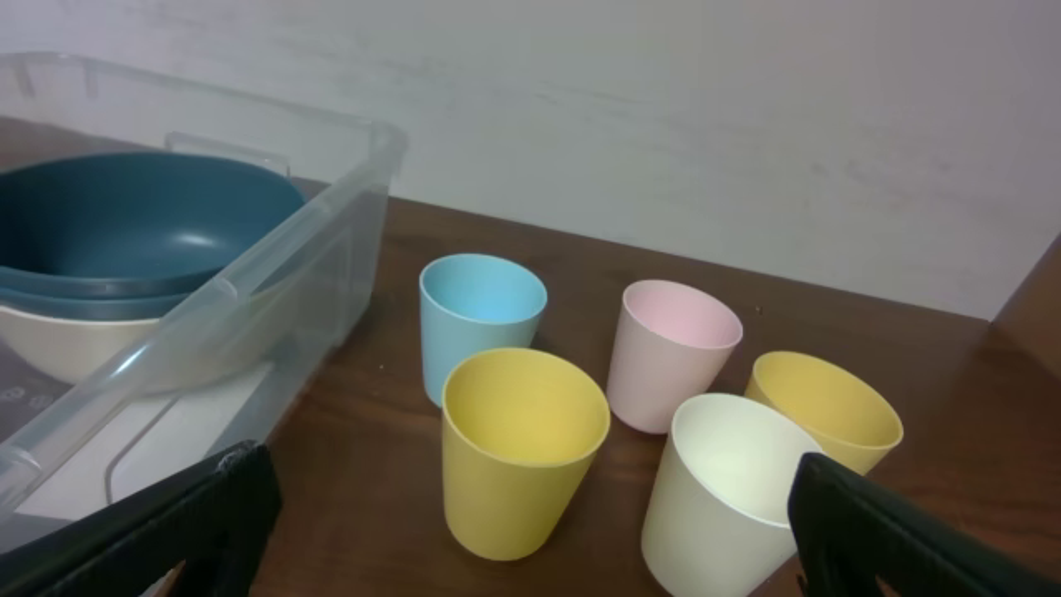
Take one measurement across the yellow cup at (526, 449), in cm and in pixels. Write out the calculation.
True size ~ 9.8 cm
Opposite edges: (526, 349), (526, 554)
Size in the image = 554 - 349 = 205 px
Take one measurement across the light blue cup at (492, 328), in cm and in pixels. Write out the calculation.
True size ~ 6.6 cm
Opposite edges: (421, 330), (535, 327)
Size in the image = sqrt((535 - 421)**2 + (330 - 327)**2) = 114 px
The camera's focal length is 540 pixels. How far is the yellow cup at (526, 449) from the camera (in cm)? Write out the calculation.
Distance = focal length * true size / size in the image = 540 * 9.8 / 205 = 25.8 cm
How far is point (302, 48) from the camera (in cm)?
53.3
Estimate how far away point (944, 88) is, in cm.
51.0
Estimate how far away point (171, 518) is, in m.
0.07
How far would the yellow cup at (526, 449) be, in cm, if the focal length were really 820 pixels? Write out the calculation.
Distance = focal length * true size / size in the image = 820 * 9.8 / 205 = 39.2 cm
